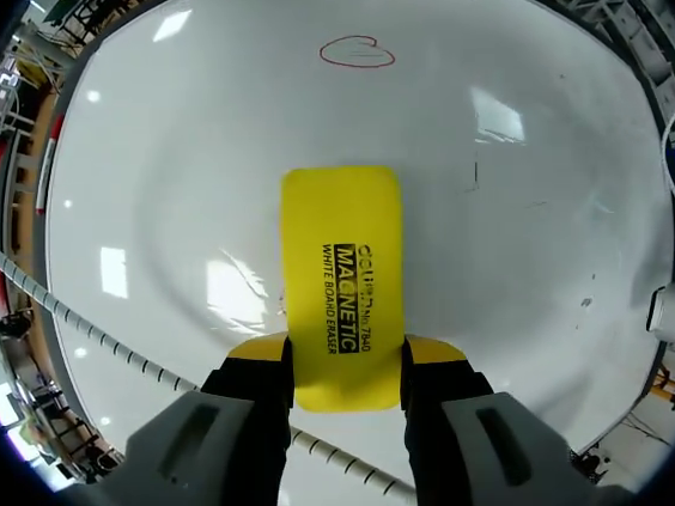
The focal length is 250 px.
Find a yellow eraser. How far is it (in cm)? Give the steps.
Position in the image: (339, 211)
Edges: (285, 290), (401, 287)
Apparent size = √((401 − 285)² + (290 − 287)²) = 116 px
Physical size ≈ 4.3 cm
Distance from the camera = focal length × physical size / apparent size = 250 × 4.3 / 116 = 9.3 cm
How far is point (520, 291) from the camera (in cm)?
12.5
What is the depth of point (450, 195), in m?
0.129
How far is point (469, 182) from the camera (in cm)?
12.9
